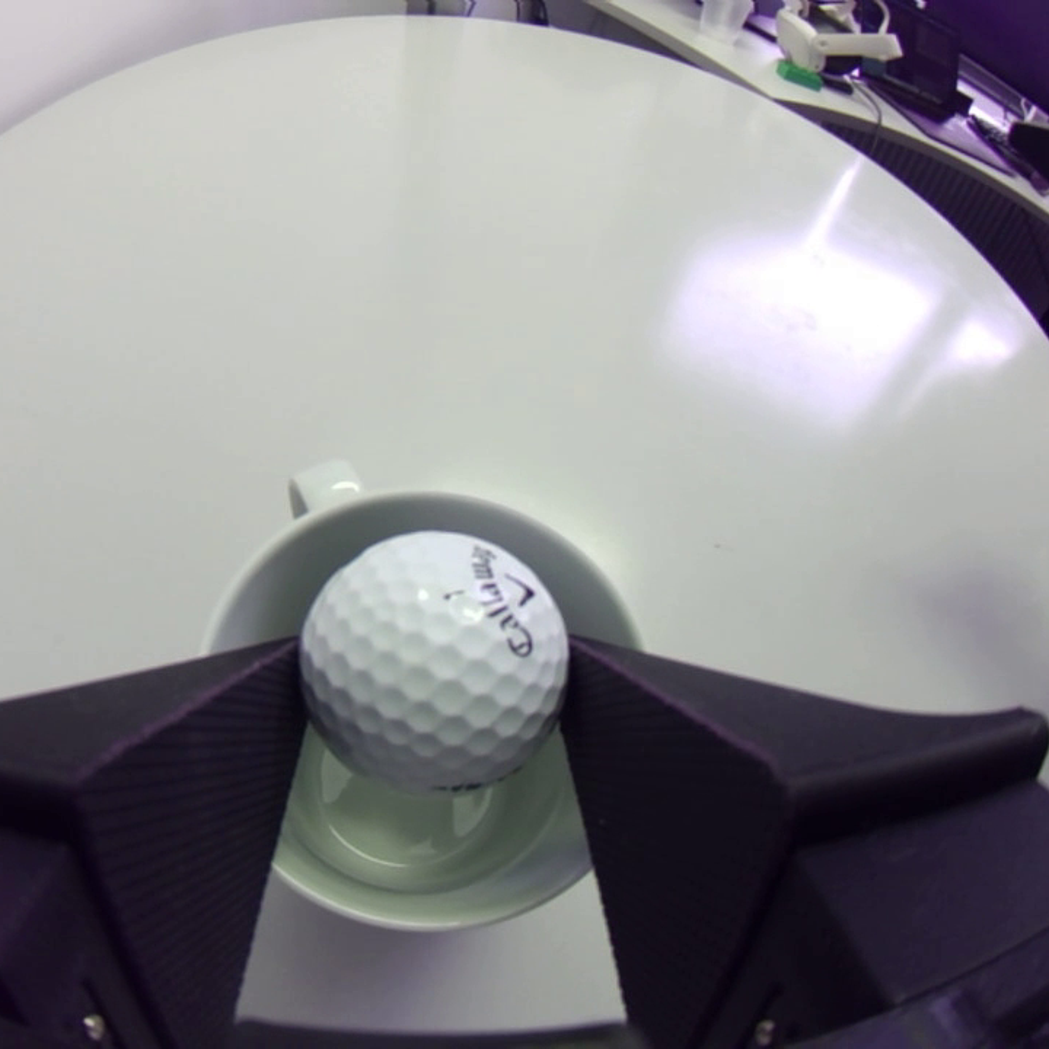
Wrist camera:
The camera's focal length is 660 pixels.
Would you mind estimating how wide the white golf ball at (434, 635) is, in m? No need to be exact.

0.05 meters

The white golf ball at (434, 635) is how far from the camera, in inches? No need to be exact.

4 inches

